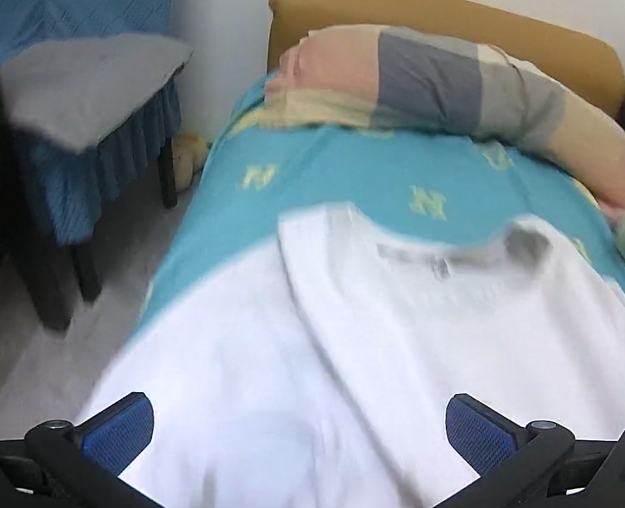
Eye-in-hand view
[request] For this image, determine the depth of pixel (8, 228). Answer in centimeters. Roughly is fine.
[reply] 58 cm
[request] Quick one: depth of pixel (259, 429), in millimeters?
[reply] 236 mm
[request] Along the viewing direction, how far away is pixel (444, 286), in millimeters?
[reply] 356 mm
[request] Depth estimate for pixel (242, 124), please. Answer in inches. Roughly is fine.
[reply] 23 in
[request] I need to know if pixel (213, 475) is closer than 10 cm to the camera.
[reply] nope
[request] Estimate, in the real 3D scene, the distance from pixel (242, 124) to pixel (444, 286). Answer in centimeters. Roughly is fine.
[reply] 35 cm
